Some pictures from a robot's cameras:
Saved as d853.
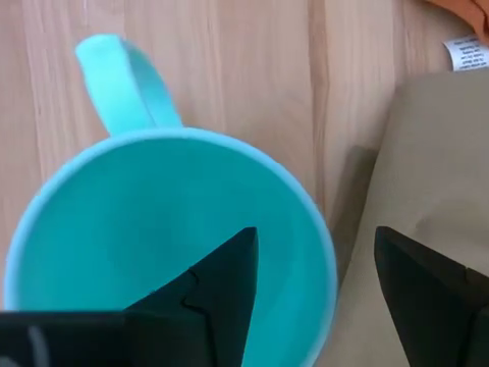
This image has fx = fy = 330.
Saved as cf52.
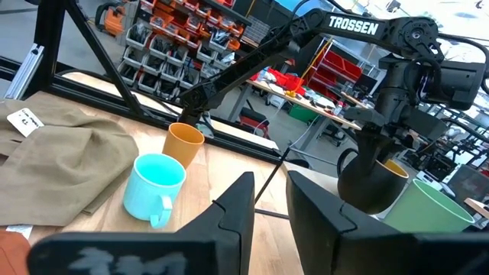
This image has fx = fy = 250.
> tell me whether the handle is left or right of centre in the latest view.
left
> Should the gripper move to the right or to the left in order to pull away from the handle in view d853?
right
